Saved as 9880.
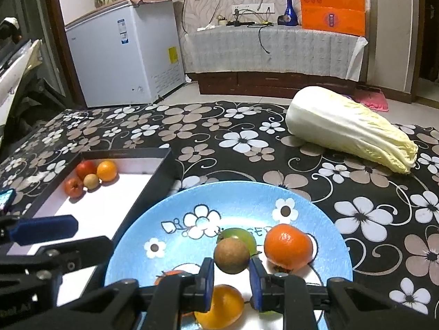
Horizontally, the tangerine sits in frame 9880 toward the right.
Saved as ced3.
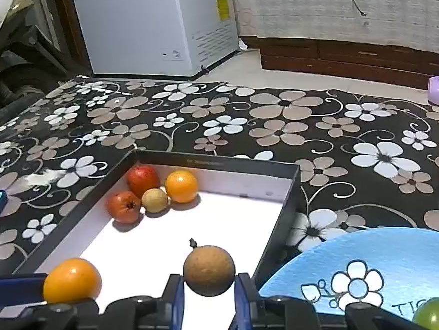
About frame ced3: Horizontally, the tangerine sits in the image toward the left.
